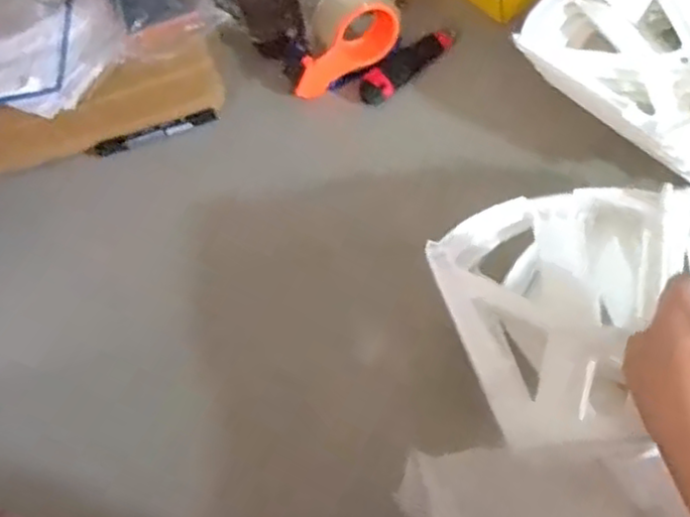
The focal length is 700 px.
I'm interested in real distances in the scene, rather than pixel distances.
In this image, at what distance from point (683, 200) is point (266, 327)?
0.391 meters

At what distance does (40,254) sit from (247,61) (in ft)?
1.028

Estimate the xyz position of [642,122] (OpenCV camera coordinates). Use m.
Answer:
(0.277, -0.127, 0.616)

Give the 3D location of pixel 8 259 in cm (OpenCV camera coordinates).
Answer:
(-32.1, -0.2, 72.5)

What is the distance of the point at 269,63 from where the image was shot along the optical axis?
2.800ft

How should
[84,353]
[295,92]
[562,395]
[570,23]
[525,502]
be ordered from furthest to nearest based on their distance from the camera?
[295,92]
[570,23]
[84,353]
[525,502]
[562,395]

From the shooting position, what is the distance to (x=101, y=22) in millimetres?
721

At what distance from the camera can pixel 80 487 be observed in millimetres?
588

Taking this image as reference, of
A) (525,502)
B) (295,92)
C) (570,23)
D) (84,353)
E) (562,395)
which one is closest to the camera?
(562,395)

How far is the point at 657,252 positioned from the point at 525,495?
225 millimetres

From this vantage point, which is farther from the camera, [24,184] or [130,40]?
[24,184]

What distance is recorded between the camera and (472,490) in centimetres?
55.5

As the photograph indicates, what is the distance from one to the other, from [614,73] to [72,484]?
1.980 feet

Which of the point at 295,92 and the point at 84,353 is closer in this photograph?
the point at 84,353

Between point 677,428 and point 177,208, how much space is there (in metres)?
0.561

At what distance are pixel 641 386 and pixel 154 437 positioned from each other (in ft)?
1.286

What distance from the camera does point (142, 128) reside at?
829mm

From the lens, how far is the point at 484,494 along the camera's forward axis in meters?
0.549

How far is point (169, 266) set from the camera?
0.708 m

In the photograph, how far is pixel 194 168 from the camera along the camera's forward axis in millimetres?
804

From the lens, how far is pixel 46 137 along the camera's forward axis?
0.842 meters

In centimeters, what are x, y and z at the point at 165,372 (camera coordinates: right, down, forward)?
(-15.1, 9.7, 64.0)

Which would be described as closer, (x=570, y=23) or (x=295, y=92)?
(x=570, y=23)
